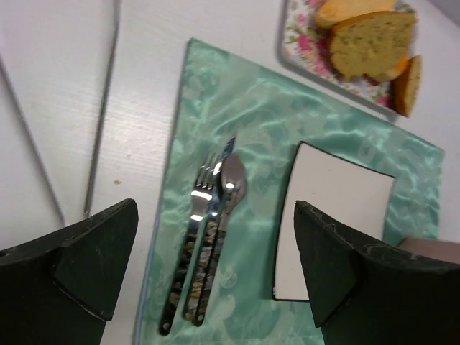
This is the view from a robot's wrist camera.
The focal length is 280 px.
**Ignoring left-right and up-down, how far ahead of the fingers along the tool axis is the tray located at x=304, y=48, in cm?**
It's 33.2 cm.

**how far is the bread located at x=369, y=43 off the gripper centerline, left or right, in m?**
For the bread located at x=369, y=43: 0.215 m right.

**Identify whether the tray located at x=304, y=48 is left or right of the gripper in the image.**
For the tray located at x=304, y=48, it's right.

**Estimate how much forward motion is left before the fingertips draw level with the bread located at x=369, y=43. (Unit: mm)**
Close to 326 mm.

